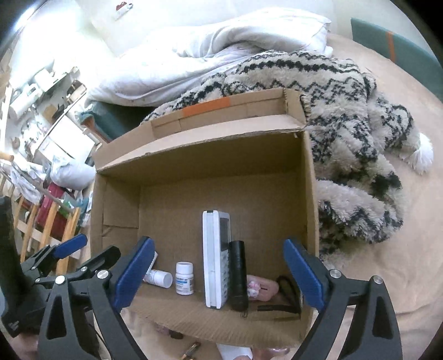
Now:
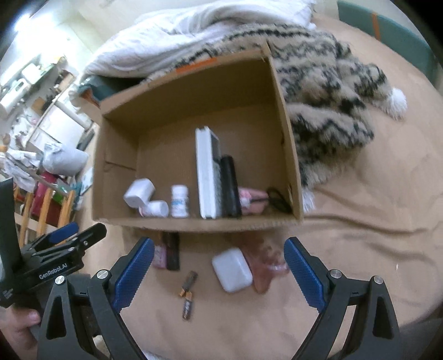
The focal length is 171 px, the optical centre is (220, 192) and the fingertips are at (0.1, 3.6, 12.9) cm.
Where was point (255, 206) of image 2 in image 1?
[263, 295]
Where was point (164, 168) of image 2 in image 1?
[168, 235]
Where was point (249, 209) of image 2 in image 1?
[256, 298]
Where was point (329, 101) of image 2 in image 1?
[360, 174]
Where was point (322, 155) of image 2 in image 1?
[343, 240]
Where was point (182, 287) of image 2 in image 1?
[184, 353]
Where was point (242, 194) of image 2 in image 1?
[250, 285]
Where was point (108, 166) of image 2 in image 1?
[106, 230]
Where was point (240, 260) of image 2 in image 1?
[244, 349]
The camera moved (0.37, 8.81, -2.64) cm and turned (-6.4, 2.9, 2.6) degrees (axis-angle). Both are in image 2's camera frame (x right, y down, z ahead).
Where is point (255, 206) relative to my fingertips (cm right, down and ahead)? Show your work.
In image 1: (263, 295)
Lens distortion: too large to triangulate
Depth ≈ 22.3 cm
Right of the camera = (x - centre x) * depth / focal length = (255 - 220) * 22.3 / 171 = 4.6 cm
Down from the camera = (y - centre y) * depth / focal length = (206 - 192) * 22.3 / 171 = 1.8 cm
From the fingertips = (right, down, depth) - fingertips = (4.6, 1.8, 22.3) - (0.1, 3.6, 12.9) = (4.5, -1.8, 9.4) cm
If I closed now, would that point be between the fingertips? no
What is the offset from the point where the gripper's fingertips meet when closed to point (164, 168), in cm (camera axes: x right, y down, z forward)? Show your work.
In image 1: (168, 235)
Lens distortion: too large to triangulate
Depth ≈ 29.2 cm
Right of the camera ≈ -10.1 cm
Down from the camera ≈ -4.2 cm
From the fingertips = (right, down, depth) - fingertips = (-10.1, -4.2, 29.2) - (0.1, 3.6, 12.9) = (-10.2, -7.8, 16.3) cm
If I closed now, would that point be between the fingertips? no
